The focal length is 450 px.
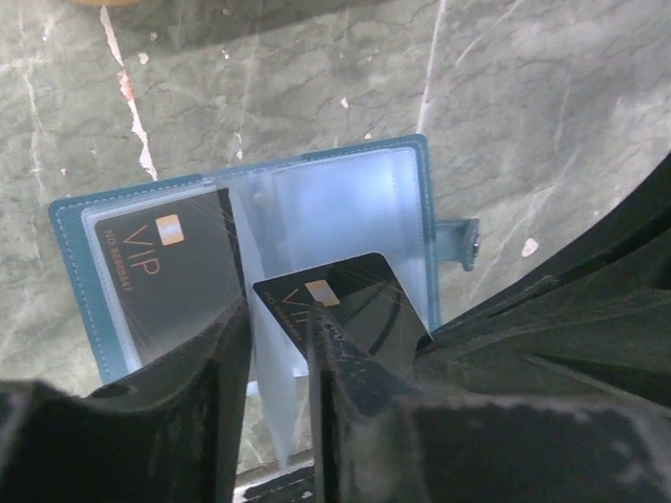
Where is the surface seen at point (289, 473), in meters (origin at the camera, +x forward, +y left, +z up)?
(0.231, 0.024, -0.114)

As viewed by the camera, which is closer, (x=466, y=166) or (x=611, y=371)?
(x=611, y=371)

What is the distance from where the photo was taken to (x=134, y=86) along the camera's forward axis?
165 millimetres

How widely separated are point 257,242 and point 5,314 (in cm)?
10.5

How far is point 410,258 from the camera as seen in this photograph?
0.218 meters

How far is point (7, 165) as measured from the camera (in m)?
0.157

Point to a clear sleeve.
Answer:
(274,351)

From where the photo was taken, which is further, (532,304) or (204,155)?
(204,155)

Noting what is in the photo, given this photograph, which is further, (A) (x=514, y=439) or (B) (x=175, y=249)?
(B) (x=175, y=249)

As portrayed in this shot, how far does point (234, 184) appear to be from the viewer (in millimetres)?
184

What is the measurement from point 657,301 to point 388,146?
4.94 inches

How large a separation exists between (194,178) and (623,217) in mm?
144

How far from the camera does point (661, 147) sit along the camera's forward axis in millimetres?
256

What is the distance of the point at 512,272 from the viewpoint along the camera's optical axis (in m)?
0.245

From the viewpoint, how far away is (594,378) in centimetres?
12.1

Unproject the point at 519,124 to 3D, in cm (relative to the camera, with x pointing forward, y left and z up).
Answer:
(22.4, -8.7, 6.1)

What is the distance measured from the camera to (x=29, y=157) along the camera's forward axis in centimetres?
15.8

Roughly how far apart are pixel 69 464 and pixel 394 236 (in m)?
0.182
